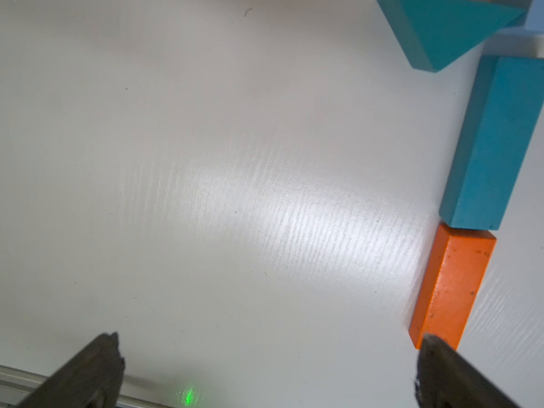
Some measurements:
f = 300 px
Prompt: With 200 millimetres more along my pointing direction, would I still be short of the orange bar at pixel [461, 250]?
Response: no

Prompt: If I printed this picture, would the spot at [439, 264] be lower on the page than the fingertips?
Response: no

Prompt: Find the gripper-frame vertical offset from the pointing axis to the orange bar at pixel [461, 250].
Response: down by 0.033 metres

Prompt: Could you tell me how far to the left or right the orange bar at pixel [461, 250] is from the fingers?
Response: right by 0.118 metres

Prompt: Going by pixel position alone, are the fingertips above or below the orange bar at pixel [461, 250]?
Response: below

